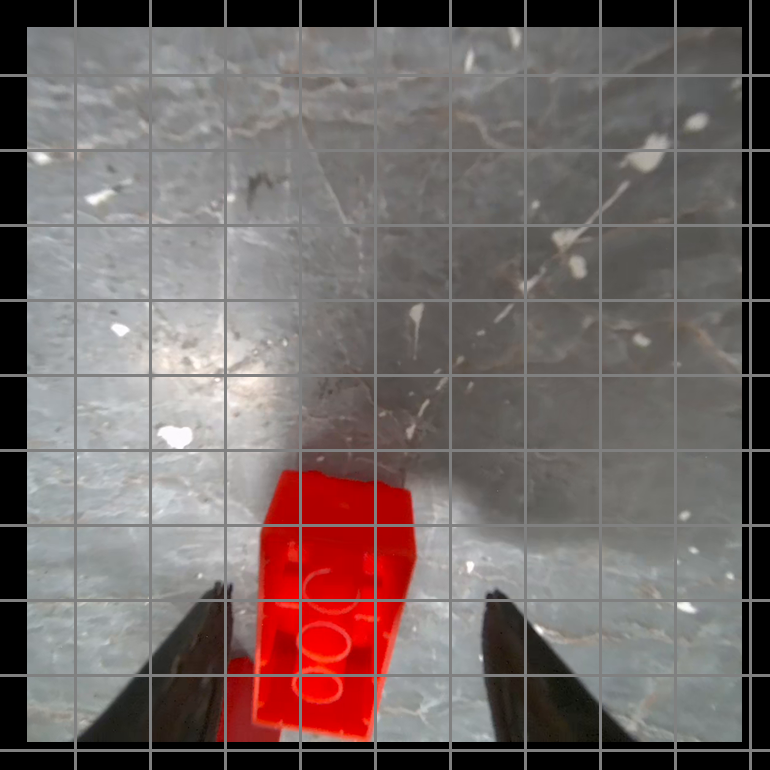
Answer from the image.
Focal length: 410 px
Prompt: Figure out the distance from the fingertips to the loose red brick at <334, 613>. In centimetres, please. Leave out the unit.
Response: 0.8

